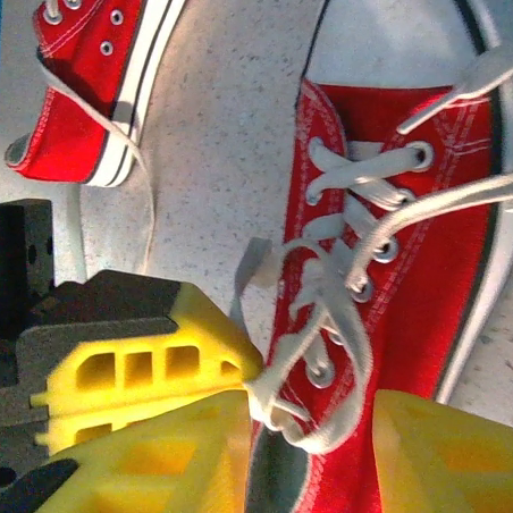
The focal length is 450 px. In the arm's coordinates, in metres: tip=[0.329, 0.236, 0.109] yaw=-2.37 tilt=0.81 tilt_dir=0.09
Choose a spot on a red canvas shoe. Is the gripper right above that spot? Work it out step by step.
Red canvas shoe: at (104, 24)
Going straight down, the gripper lands at: (441, 354)
Gap right in the picture: about -0.201 m
Gap up in the picture: about 0.173 m
Picture right, in the arm's axes = (cos(yaw), sin(yaw)) = (cos(-2.37), sin(-2.37)) = (-0.717, -0.697)
Picture up, in the arm's axes = (-sin(yaw), cos(yaw)) = (0.697, -0.717)
Move = gap right * picture right + gap up * picture up = -0.201 * (-0.717, -0.697) + 0.173 * (0.697, -0.717) = (0.265, 0.016) m
Target = tip + move = (0.329, 0.236) + (0.265, 0.016) = (0.594, 0.252) m
Length of the move = sqrt(0.265^2 + 0.016^2) = 0.265 m
Lined up (within 0.02 m)? 0.265 >= 0.02, so no
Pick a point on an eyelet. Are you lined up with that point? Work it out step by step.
Eyelet: at (321, 378)
Going straight down, the gripper lands at: (441, 354)
Gap right in the picture: about -0.027 m
Gap up in the picture: about -0.006 m
Picture right, in the arm's axes = (cos(yaw), sin(yaw)) = (cos(-2.37), sin(-2.37)) = (-0.717, -0.697)
Picture up, in the arm's axes = (-sin(yaw), cos(yaw)) = (0.697, -0.717)
Move = gap right * picture right + gap up * picture up = -0.027 * (-0.717, -0.697) + (-0.006) * (0.697, -0.717) = (0.015, 0.023) m
Target = tip + move = (0.329, 0.236) + (0.015, 0.023) = (0.344, 0.259) m
Length of the move = sqrt(0.015^2 + 0.023^2) = 0.027 m
Lined up (within 0.02 m)? 0.027 >= 0.02, so no
